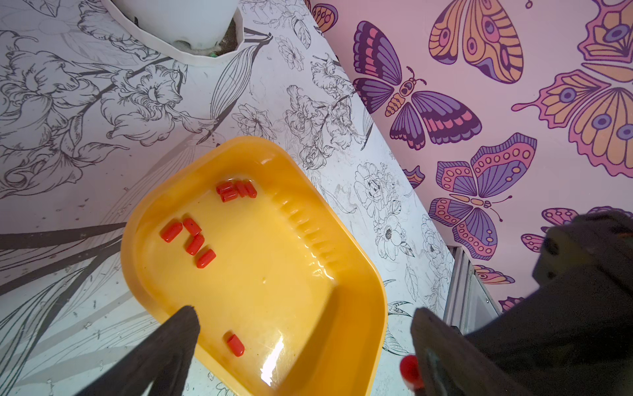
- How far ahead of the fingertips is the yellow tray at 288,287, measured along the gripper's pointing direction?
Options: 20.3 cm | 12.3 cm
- 12.3 cm
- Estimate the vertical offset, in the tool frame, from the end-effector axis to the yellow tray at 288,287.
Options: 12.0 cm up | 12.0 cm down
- 12.0 cm down
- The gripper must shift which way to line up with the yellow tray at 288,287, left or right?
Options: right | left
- left
